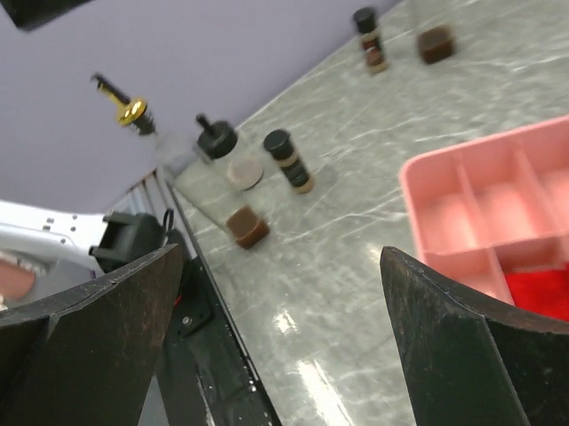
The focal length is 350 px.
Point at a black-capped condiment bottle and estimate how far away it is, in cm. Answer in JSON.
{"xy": [277, 142], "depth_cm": 47.5}
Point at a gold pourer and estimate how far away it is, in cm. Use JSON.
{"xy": [133, 113], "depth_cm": 34.6}
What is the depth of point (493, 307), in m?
0.08
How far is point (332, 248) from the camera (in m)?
0.47
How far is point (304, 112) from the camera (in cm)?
65.8
